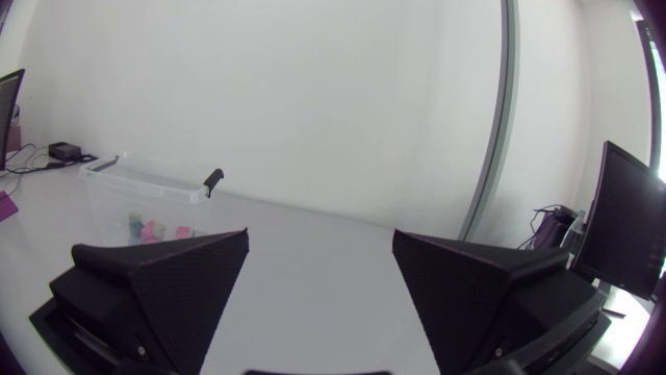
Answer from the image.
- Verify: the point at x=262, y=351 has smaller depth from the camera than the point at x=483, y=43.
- Yes.
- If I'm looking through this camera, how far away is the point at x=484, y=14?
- Its depth is about 26.0in.
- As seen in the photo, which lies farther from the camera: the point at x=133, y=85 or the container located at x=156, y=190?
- the point at x=133, y=85
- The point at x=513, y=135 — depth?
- 31.8in from the camera.
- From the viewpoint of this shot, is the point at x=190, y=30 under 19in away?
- No.
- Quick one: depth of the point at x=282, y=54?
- The point at x=282, y=54 sits about 27.4in away.
